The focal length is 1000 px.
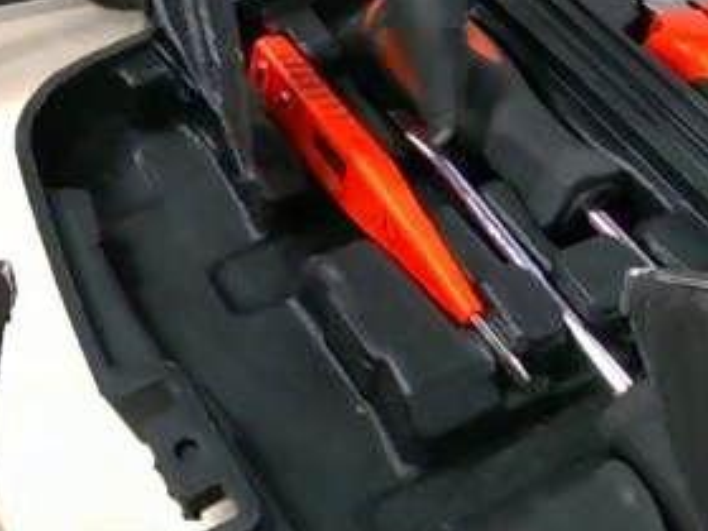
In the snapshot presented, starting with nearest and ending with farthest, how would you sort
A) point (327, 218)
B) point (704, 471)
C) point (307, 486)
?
1. point (704, 471)
2. point (307, 486)
3. point (327, 218)

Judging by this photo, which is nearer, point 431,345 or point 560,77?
point 431,345

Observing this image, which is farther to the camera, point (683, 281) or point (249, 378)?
point (249, 378)

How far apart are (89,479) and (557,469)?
101 millimetres

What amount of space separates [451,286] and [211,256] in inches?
2.55

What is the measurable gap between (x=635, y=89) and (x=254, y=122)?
3.88 inches

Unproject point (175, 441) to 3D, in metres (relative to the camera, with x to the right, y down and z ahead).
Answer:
(-0.036, 0.035, 0.199)

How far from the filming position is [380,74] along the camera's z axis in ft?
0.915

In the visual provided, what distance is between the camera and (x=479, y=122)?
0.847 feet

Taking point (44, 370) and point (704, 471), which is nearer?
point (704, 471)

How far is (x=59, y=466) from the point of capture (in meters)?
0.221

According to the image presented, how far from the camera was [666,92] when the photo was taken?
0.260 metres

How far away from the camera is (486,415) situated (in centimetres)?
21.6

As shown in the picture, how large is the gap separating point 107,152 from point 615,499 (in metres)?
0.159

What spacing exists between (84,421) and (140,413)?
0.092 ft

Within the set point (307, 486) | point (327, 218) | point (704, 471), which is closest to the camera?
point (704, 471)

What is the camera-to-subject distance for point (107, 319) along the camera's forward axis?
221 mm

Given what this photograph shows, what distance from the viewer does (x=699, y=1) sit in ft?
0.936

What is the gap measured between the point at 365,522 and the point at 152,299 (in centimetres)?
7.7

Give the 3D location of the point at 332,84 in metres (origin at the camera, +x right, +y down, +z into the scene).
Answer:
(-0.006, -0.050, 0.277)

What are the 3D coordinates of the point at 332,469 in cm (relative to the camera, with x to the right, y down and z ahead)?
(-0.5, 4.4, 21.9)

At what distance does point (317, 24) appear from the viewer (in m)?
0.283

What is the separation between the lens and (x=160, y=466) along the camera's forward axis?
0.195m
